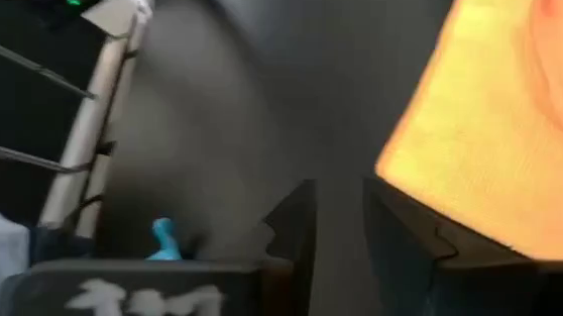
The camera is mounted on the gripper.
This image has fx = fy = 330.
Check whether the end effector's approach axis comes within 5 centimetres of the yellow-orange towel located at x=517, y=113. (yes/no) No.
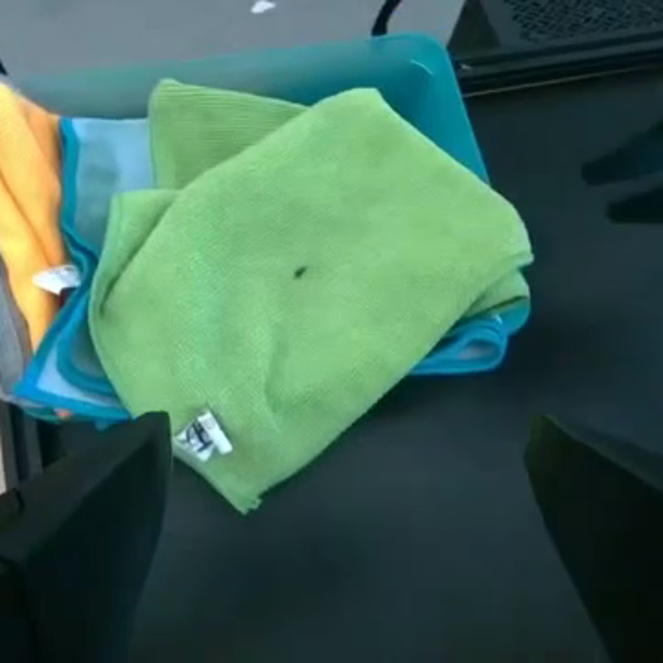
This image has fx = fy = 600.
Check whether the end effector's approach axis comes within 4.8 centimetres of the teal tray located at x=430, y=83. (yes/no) No.
